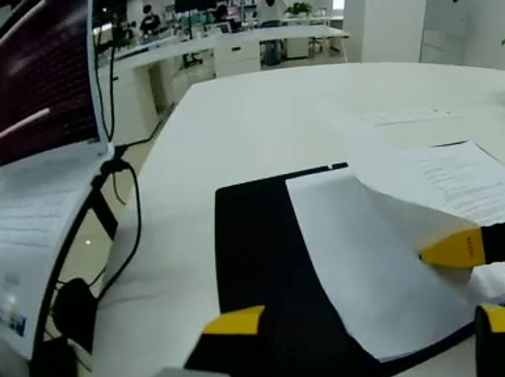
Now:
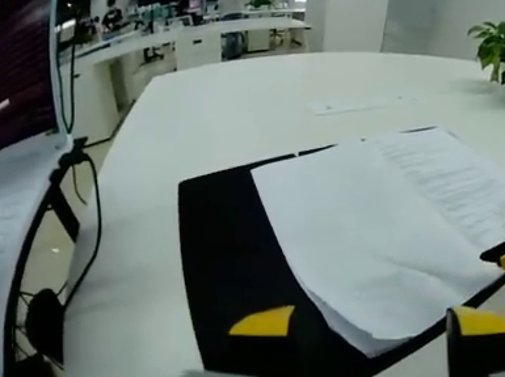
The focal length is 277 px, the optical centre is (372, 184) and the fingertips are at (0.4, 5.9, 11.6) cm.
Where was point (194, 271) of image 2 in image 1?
[226, 271]
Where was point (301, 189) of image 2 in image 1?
[333, 201]
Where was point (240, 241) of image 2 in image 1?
[272, 247]
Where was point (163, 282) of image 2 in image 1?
[196, 279]
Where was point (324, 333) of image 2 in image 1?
[341, 336]
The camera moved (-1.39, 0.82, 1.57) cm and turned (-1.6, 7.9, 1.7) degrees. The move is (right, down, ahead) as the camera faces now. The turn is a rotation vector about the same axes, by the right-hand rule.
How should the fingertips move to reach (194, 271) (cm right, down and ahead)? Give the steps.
Same point in image 1: (226, 271)
Lens distortion: too large to triangulate
Depth ≈ 22.6 cm
Right of the camera ≈ -17.9 cm
Down from the camera ≈ 8.8 cm
Offset = (right, down, depth) - fingertips = (-17.9, 8.8, 22.6) - (0.4, 5.9, 11.6) = (-18.3, 2.9, 11.0) cm
Would closing now pinch that exact spot? no
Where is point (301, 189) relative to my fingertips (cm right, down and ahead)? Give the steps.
Same point in image 1: (333, 201)
Lens distortion: small
Without the rotation = (333, 201) rotated by (1.6, -7.9, -1.7) degrees = (294, 195)
Parallax in x = 294 - 301 = -7 px, too small to triangulate
Depth ≈ 34.6 cm
Right of the camera ≈ -9.2 cm
Down from the camera ≈ 0.6 cm
Offset = (right, down, depth) - fingertips = (-9.2, 0.6, 34.6) - (0.4, 5.9, 11.6) = (-9.6, -5.3, 23.0) cm
Would closing now pinch that exact spot? no
